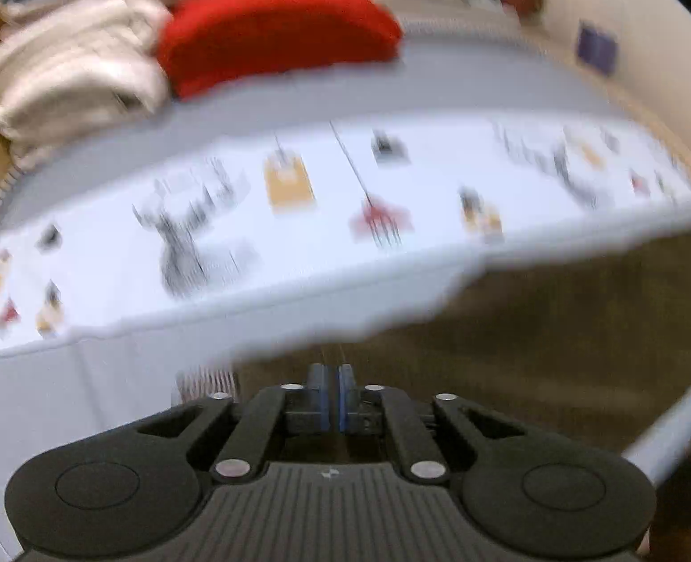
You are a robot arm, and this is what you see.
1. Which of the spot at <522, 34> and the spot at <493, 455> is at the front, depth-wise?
The spot at <493, 455>.
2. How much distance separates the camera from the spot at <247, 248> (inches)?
14.9 inches.
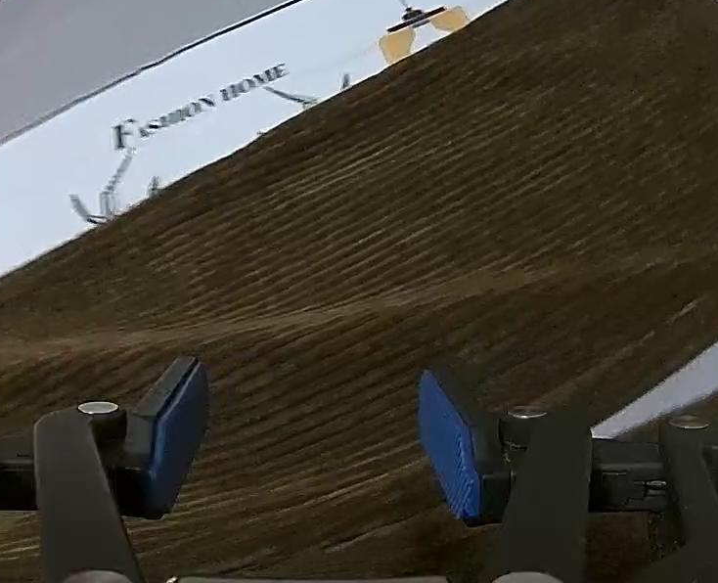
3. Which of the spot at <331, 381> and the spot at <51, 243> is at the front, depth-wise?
The spot at <331, 381>.
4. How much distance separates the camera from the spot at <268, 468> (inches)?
12.0 inches.
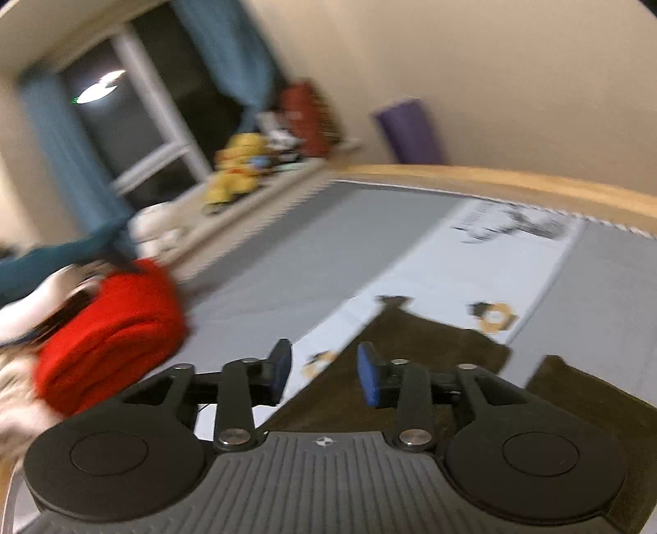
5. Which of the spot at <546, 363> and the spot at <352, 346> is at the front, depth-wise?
The spot at <546, 363>.
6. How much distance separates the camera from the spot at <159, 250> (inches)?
47.4 inches.
